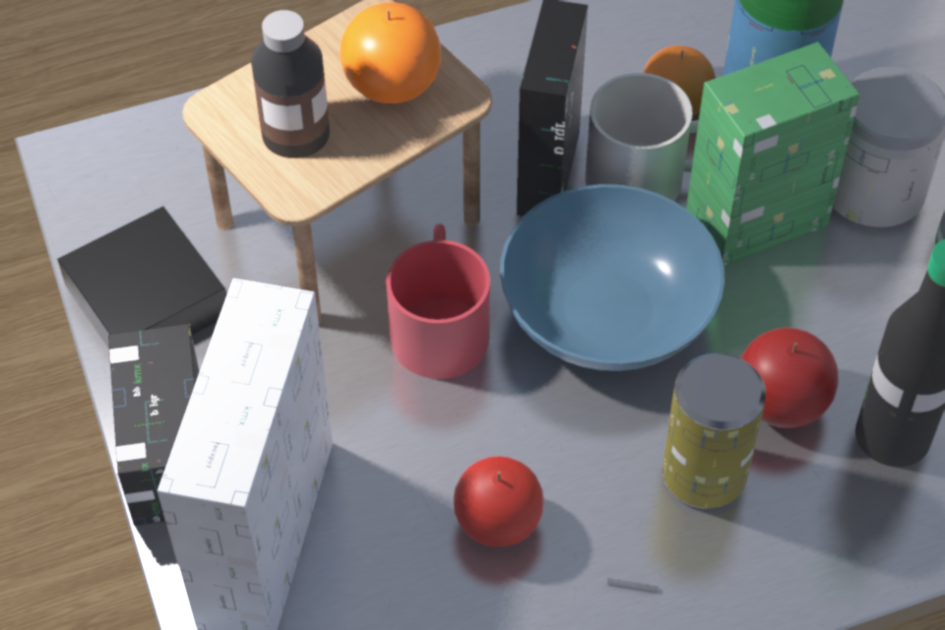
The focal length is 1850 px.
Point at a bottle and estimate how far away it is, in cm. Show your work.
Location: (289, 88)
Opposite edges: (255, 88), (324, 80)
Span in pixels = √((324 − 255)² + (88 − 80)²) = 69 px
Actual span ≈ 5.2 cm
Depth = focal length × actual span ÷ span in pixels = 1850 × 5.2 ÷ 69 = 139.4 cm
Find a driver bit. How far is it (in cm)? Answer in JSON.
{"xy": [632, 585], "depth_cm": 137.5}
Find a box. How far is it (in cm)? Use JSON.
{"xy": [550, 102], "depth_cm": 146.2}
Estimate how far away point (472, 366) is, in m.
1.491
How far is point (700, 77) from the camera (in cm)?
160.8
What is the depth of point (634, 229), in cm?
154.9
